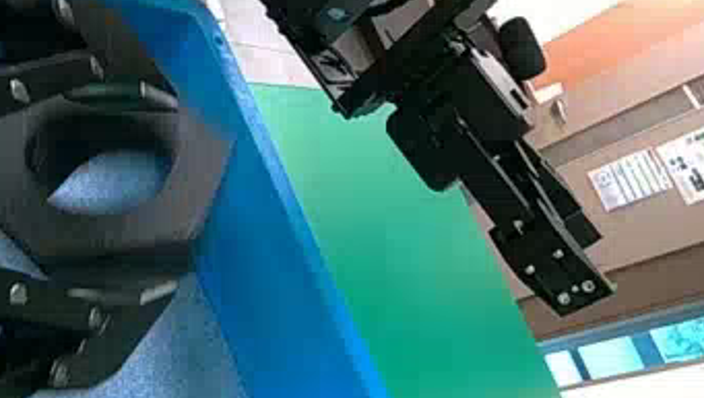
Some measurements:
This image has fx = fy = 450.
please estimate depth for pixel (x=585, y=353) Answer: 3.15 meters.
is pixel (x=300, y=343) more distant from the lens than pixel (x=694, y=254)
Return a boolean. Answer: False
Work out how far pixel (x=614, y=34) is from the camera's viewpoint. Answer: 2.60 meters.
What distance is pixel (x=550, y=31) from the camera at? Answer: 2.79 meters.
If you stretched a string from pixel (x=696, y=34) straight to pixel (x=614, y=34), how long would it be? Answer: 0.46 meters.
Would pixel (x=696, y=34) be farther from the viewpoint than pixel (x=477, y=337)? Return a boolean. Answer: True
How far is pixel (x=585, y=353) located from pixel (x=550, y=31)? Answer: 2.25 meters.
